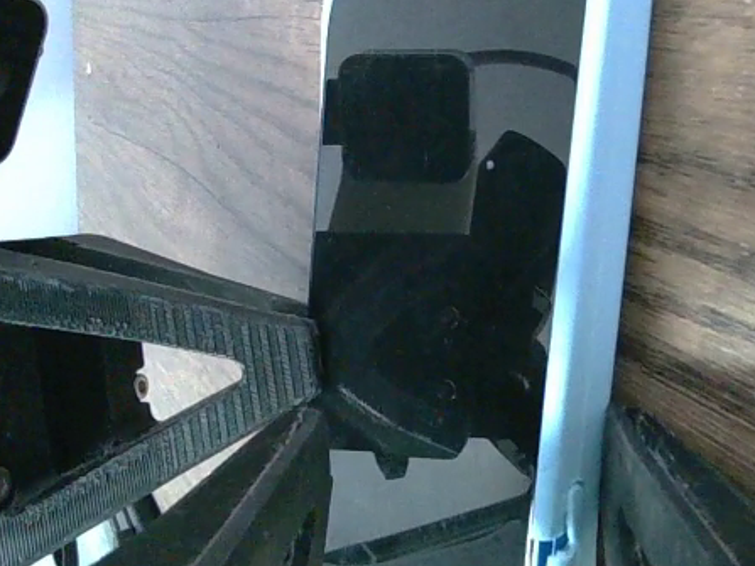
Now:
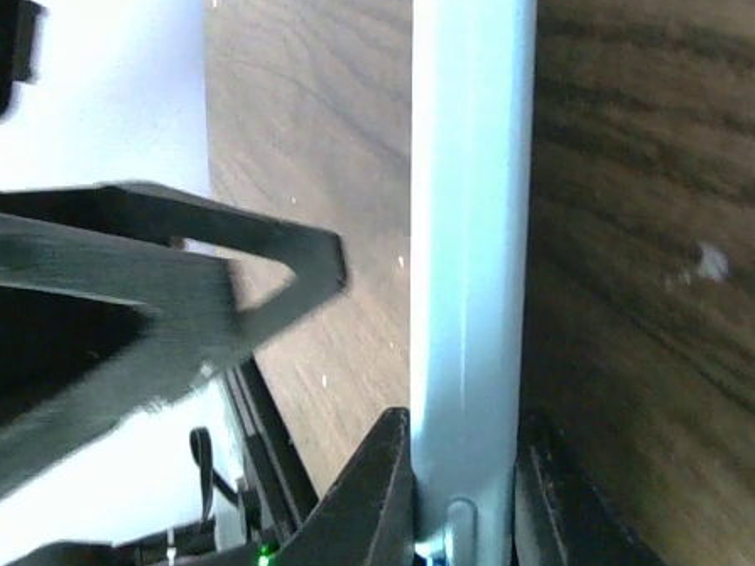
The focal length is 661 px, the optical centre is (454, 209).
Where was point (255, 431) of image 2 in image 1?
[130, 526]
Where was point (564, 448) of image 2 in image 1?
on the gripper
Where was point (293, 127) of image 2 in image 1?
[176, 212]
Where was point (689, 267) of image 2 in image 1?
hidden
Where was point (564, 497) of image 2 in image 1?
on the gripper
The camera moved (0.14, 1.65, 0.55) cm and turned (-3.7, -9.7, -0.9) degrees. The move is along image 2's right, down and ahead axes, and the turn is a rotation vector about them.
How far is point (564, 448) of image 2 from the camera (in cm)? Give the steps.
In image 1: it moves with the camera, so can't triangulate
Estimated depth: about 7.8 cm
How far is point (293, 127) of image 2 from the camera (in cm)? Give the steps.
In image 1: (176, 212)
Lens distortion: small
Without the rotation = (176, 212) rotated by (3.7, 9.7, 0.9) degrees = (300, 167)
Parallax in y = 167 - 127 = 40 px
Pixels from centre = 167 - 209 = -42 px
Depth = (focal length * move down - pixels from centre * move ahead) / parallax = (661 * 1.65 - (-42) * 0.55) / 40 = (1090.65 - (-23.1)) / 40 = 1113.75 / 40 = 27.8 cm
